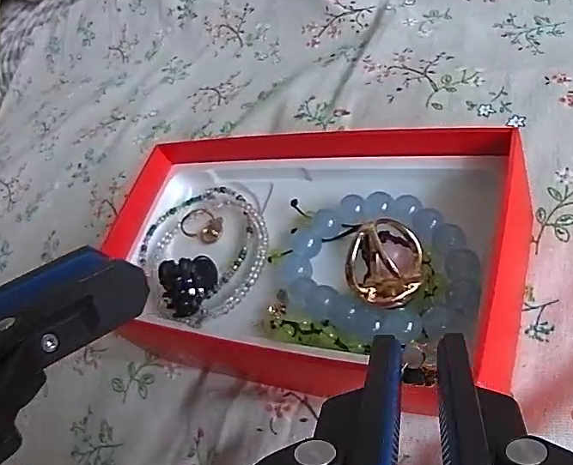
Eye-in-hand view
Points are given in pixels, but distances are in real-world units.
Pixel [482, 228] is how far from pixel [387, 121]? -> about 11.6 cm
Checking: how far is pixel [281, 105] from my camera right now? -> about 31.6 cm
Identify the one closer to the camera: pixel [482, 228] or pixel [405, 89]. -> pixel [482, 228]
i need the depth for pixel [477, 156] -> about 18.2 cm
